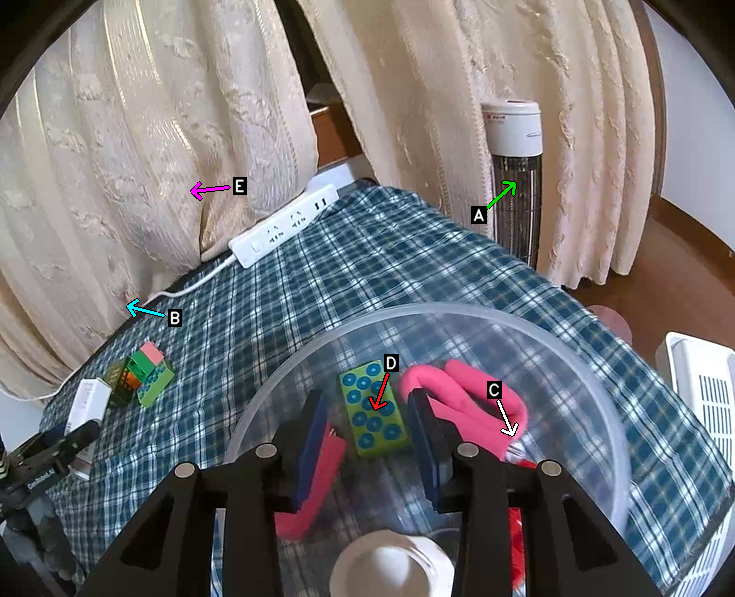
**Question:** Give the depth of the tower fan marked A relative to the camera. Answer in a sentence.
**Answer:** The tower fan marked A sits about 42.9 cm away.

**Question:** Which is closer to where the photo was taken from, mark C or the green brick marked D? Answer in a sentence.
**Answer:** It's mark C.

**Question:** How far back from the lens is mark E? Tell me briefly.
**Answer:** 34.8 cm.

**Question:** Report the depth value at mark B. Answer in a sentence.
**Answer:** Its depth is about 44.0 cm.

